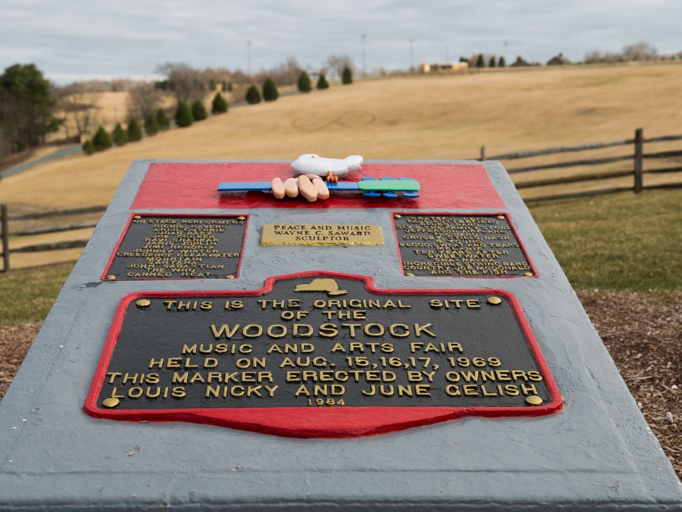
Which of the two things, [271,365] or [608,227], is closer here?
[271,365]

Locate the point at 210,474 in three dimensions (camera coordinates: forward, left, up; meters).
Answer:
(3.51, 0.63, -1.06)

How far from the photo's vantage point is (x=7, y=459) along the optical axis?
3.58 meters

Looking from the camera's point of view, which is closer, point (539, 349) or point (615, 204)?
point (539, 349)

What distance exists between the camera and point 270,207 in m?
5.63

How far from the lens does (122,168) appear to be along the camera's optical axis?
43.5 m

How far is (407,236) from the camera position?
5.37 metres

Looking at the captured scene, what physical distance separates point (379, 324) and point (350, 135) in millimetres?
41415

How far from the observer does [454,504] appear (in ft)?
11.1

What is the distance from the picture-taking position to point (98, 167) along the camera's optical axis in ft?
150

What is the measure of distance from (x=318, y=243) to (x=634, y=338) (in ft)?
12.4

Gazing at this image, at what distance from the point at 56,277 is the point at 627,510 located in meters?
10.9

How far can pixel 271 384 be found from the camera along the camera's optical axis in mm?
4017

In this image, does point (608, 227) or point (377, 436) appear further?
point (608, 227)

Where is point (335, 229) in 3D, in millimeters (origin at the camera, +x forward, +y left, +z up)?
(5373, 42, 200)

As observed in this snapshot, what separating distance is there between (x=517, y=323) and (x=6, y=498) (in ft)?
9.79

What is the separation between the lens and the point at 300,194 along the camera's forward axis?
576cm

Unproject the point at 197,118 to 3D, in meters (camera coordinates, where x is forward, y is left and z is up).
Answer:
(59.87, 11.95, 11.41)

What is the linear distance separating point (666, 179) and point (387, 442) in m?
18.9

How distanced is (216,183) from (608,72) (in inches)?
2201

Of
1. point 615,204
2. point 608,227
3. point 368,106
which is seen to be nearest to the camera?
point 608,227

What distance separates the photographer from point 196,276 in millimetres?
4885

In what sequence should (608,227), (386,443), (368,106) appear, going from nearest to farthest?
(386,443) < (608,227) < (368,106)
